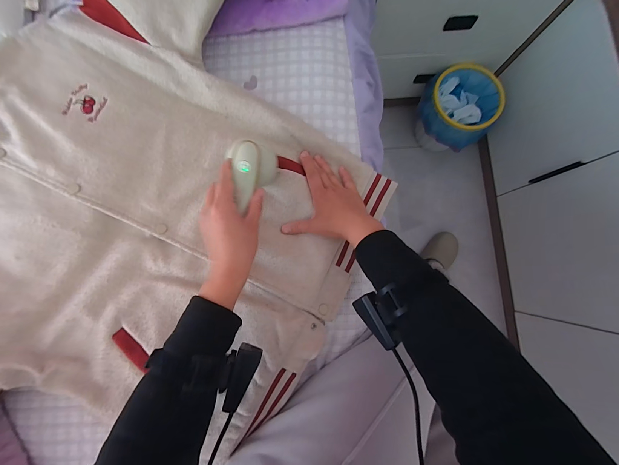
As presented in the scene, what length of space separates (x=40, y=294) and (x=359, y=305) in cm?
46.3

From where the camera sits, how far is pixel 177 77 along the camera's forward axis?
394 mm

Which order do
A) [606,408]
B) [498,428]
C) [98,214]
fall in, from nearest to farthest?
[498,428]
[98,214]
[606,408]

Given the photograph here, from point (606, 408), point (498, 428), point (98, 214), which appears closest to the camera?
point (498, 428)

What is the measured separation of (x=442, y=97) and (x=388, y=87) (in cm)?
18.8

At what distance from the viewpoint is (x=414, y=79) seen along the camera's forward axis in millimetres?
909

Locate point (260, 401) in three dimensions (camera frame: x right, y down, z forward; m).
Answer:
(-0.070, 0.243, 0.376)

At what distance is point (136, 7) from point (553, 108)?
3.276ft

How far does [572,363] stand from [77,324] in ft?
3.927

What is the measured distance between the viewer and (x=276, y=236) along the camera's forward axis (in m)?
0.420

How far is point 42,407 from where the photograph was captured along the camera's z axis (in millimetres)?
396

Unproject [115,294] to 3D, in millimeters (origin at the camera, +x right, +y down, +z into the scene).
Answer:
(-289, 92, 389)

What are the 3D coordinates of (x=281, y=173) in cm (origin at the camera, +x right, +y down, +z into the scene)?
(-4.4, -9.3, 41.0)

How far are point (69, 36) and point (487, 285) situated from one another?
4.355ft

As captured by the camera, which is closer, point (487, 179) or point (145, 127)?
point (145, 127)

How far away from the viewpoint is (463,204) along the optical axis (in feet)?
3.455

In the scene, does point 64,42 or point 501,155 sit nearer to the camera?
point 64,42

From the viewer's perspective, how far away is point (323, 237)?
0.410m

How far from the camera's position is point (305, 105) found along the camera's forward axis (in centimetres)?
44.3

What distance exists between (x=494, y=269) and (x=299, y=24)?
1.042 meters

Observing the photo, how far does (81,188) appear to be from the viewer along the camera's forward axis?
0.376 m

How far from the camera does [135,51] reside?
0.388 m

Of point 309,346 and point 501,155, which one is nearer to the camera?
point 309,346
